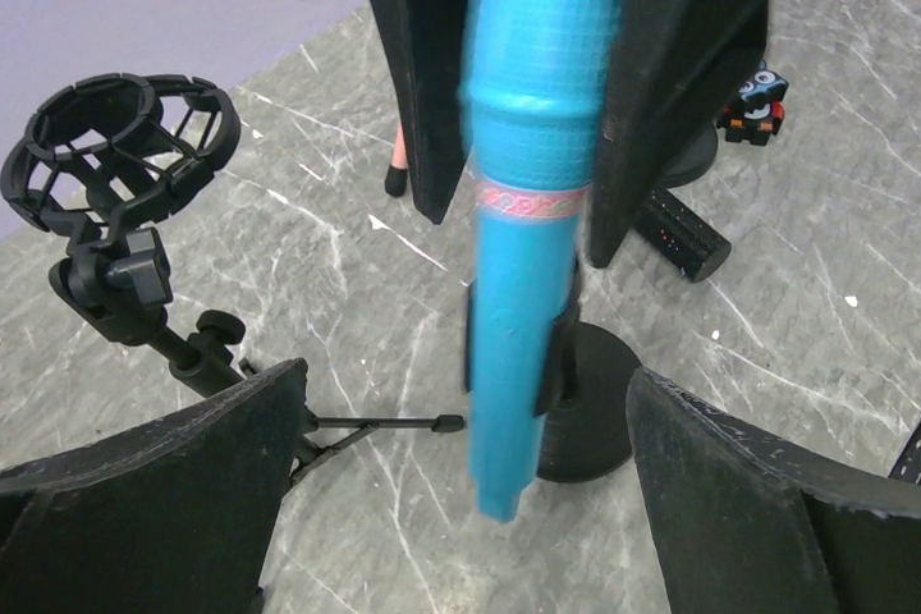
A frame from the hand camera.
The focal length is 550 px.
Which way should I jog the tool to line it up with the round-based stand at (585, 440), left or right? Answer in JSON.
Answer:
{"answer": "right"}
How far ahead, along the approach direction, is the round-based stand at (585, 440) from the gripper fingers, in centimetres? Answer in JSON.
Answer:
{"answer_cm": 8.2}
